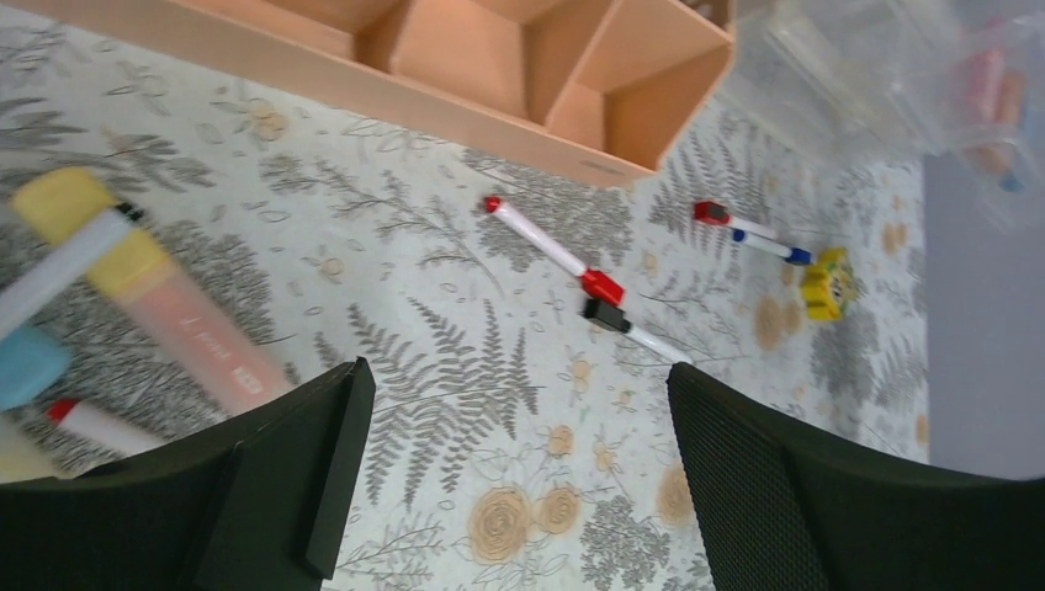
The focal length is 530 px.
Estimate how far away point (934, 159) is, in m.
0.706
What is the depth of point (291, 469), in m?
0.097
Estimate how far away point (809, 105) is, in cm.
40.5
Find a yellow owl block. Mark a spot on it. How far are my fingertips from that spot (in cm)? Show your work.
Where the fingertips would meet: at (517, 368), depth ≈ 14.9 cm
Yellow owl block: at (828, 283), depth ≈ 47.5 cm
Forward = object depth - fingertip depth = 47.5 - 14.9 = 32.6 cm
Right of the fingertips ≈ 27.6 cm
Down from the fingertips ≈ -3.4 cm
Total distance = √(forward² + right² + down²) = √(32.6² + 27.6² + (-3.4)²) = 42.8 cm
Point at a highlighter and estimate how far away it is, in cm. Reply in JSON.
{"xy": [59, 202], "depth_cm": 16.8}
